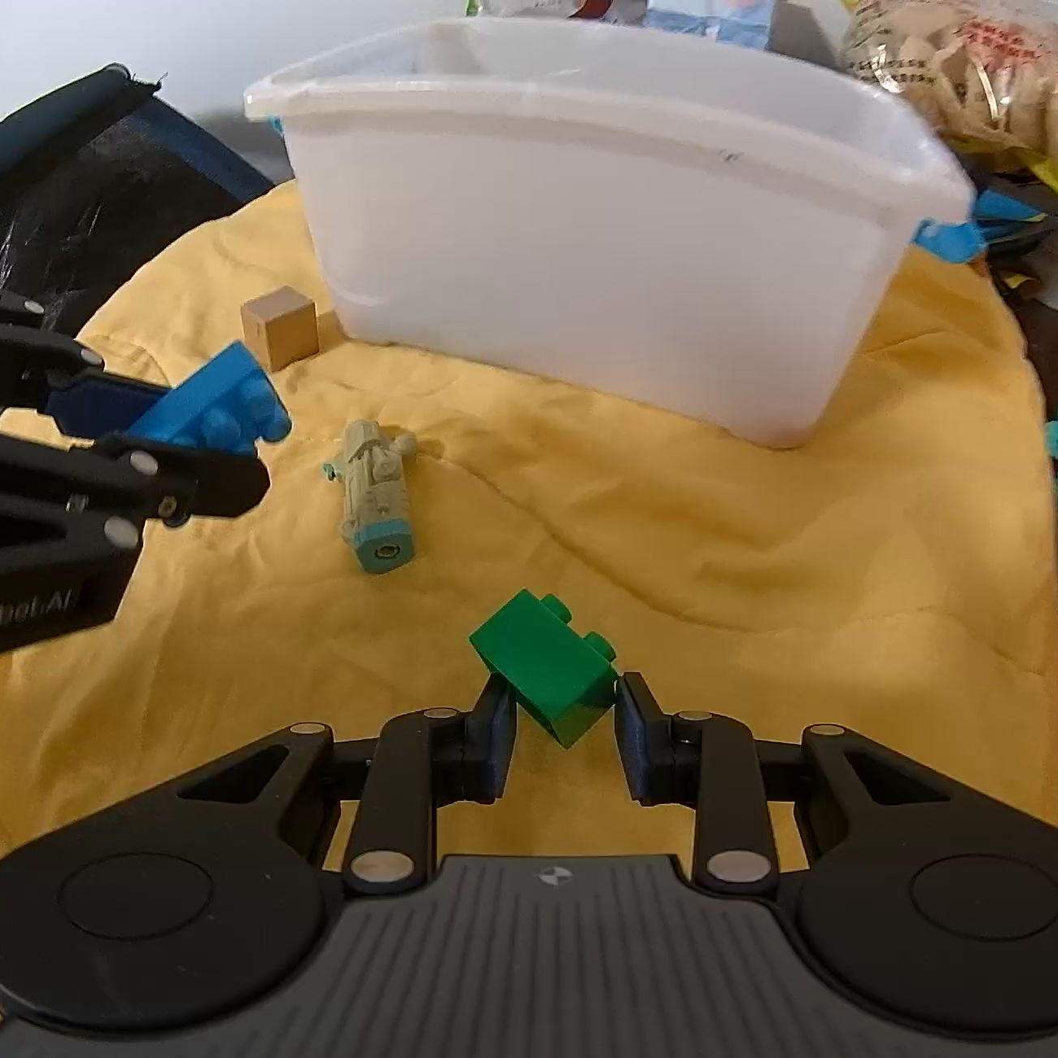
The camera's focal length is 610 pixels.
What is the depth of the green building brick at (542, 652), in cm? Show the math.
Actual size ≈ 3.3 cm
Opposite edges: (499, 609), (604, 714)
Size in pixels = sqrt((604 - 499)^2 + (714 - 609)^2) = 148 px
Depth = focal length * actual size / size in pixels = 610 * 3.3 / 148 = 13.6 cm
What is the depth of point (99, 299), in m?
0.440
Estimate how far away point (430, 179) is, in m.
0.185
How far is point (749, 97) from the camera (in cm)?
24.2
